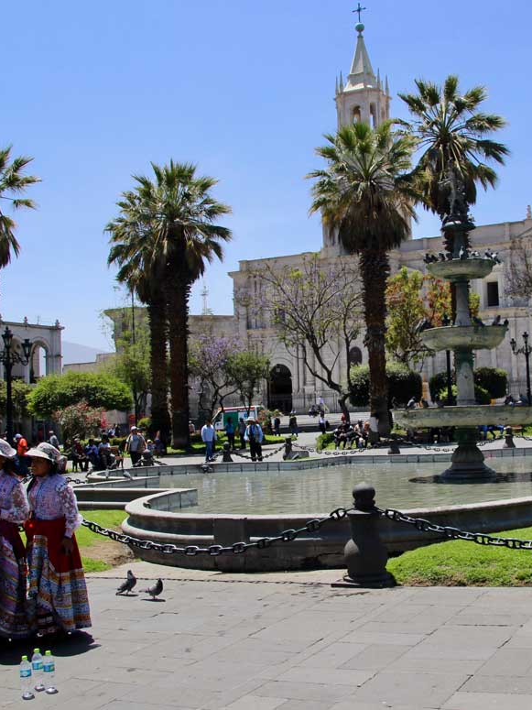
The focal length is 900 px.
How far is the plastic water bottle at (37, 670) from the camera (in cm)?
531.6
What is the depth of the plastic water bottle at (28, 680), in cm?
516.0
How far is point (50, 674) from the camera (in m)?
5.277
